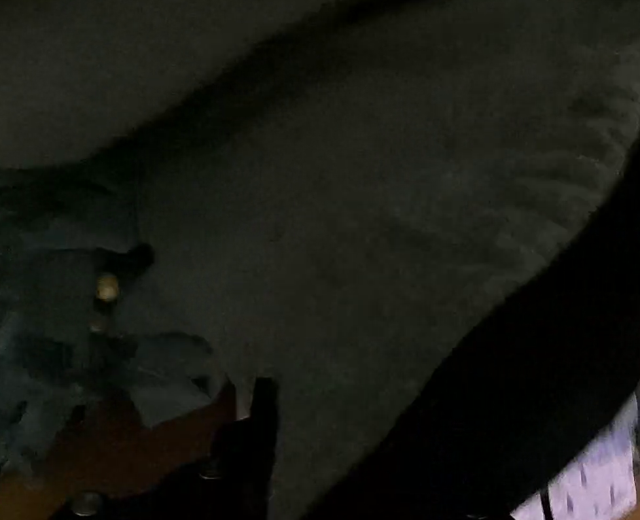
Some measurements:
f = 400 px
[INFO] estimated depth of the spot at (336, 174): 0.156 meters
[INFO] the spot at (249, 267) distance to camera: 0.156 meters
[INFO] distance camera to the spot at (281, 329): 0.151 meters
